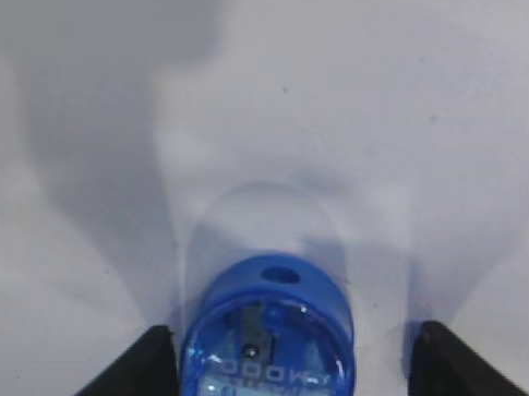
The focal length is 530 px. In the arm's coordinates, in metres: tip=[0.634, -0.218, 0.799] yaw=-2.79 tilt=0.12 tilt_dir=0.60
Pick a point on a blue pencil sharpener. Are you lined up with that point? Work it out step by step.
Blue pencil sharpener: at (268, 356)
Where the gripper would land: (288, 339)
Offset right in the picture ≈ -0.002 m
Offset up in the picture ≈ 0.006 m (measured parallel to the ground, though from here the point appears below the landing spot)
Picture right, in the arm's axes = (cos(yaw), sin(yaw)) = (cos(-2.79), sin(-2.79)) = (-0.939, -0.344)
Picture up, in the arm's axes = (-sin(yaw), cos(yaw)) = (0.344, -0.939)
Move = offset right × picture right + offset up × picture up = -0.002 × (-0.939, -0.344) + 0.006 × (0.344, -0.939) = (0.004, -0.005) m
New position = tip + move = (0.634, -0.218) + (0.004, -0.005) = (0.638, -0.223) m
Distance to move = √(0.004² + (-0.005)²) = 0.006 m
Lined up (within 0.02 m)? 0.006 < 0.02, so yes
